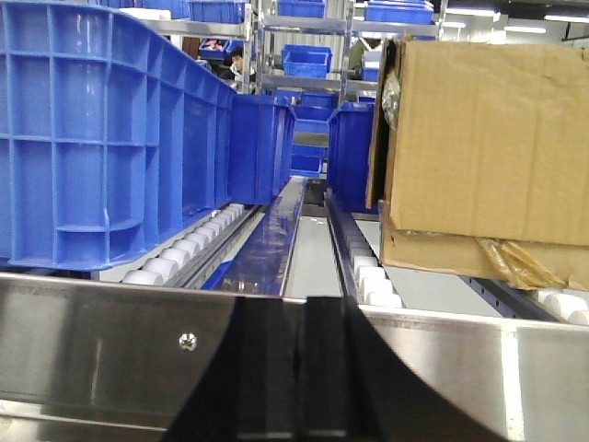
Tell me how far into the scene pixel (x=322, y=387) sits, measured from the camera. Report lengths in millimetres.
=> 82 mm
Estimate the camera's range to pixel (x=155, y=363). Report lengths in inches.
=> 8.5 in
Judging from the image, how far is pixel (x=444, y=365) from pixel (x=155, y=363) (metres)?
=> 0.141 m
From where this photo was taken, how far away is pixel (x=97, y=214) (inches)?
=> 11.5 in
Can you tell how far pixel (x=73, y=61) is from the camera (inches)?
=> 10.7 in
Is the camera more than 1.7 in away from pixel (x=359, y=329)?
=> yes
